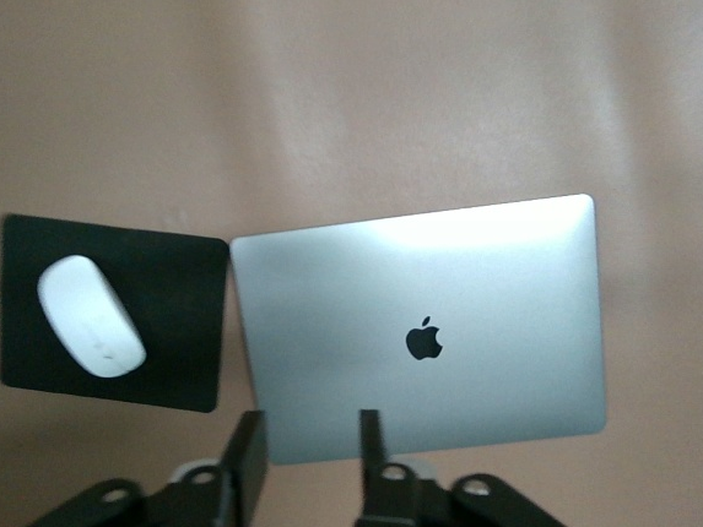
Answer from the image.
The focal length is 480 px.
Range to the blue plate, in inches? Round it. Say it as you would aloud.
Blue plate not found
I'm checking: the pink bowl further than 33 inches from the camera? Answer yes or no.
Not in this picture
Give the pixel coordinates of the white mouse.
(91, 315)
